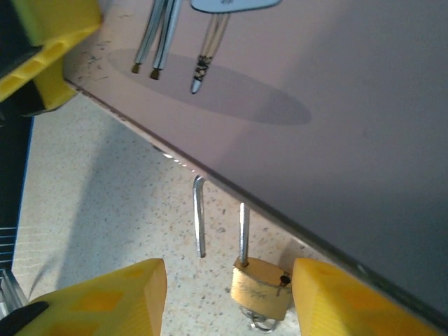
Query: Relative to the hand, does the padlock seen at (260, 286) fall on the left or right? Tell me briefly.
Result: The padlock seen at (260, 286) is positioned to the gripper's right.
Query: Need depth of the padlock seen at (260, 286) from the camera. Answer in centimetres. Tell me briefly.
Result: From where the picture was taken, the padlock seen at (260, 286) is about 13.1 centimetres away.
